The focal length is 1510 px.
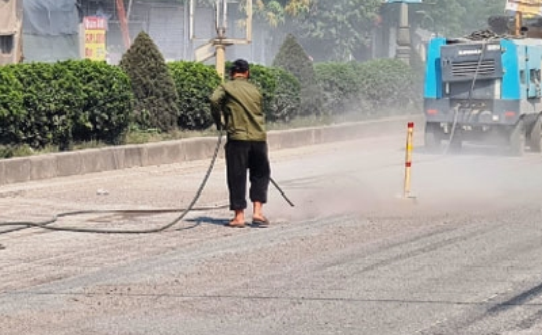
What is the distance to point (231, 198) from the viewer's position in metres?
16.0

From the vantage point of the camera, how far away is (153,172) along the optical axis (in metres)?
23.2

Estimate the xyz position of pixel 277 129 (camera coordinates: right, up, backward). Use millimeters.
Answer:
(125, 779, -31049)

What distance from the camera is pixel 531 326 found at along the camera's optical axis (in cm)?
1015

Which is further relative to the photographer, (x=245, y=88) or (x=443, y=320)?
(x=245, y=88)

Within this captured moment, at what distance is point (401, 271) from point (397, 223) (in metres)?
3.92

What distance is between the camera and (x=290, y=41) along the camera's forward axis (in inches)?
1352

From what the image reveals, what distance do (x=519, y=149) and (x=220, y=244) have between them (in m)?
14.5

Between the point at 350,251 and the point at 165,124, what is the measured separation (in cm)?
1298

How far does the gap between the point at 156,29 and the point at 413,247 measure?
55.1m

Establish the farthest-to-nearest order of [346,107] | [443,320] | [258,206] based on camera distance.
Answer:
[346,107] > [258,206] > [443,320]

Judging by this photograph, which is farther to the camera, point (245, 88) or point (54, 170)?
point (54, 170)

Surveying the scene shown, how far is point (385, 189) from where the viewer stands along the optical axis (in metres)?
20.8

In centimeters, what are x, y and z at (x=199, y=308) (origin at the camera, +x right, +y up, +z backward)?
(-50, -99, -1070)

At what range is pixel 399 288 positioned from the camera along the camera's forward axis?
11772 millimetres

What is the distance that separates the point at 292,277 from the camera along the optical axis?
12.3 m

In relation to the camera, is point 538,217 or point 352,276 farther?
point 538,217

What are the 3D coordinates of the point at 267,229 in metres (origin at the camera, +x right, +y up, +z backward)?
(-0.04, -0.65, -15.92)

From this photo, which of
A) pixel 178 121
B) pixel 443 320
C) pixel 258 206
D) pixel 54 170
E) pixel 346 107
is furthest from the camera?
pixel 346 107

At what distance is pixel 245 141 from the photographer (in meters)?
16.2

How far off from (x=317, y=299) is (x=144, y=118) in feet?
51.0

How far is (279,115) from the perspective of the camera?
107 ft

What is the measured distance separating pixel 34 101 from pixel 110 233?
6791 mm
